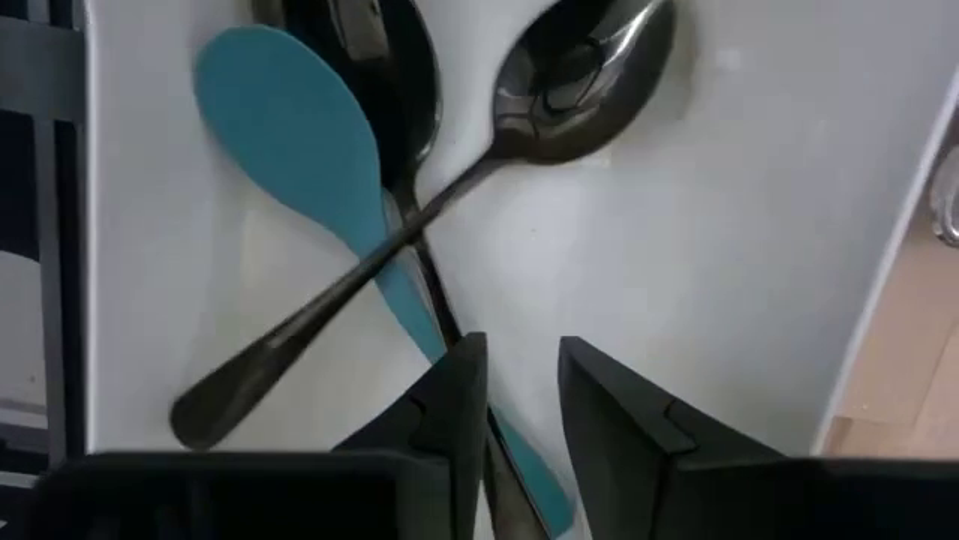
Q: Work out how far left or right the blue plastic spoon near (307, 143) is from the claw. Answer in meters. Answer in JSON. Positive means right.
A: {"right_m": -0.056}
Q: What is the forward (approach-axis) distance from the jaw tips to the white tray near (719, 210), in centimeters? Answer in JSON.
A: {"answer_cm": 5.1}
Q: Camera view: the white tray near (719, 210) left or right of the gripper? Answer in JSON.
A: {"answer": "right"}
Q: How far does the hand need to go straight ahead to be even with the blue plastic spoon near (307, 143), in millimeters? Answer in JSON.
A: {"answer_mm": 34}
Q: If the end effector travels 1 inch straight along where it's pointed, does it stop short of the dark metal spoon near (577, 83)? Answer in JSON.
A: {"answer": true}
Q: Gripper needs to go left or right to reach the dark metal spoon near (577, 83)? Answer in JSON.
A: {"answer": "right"}
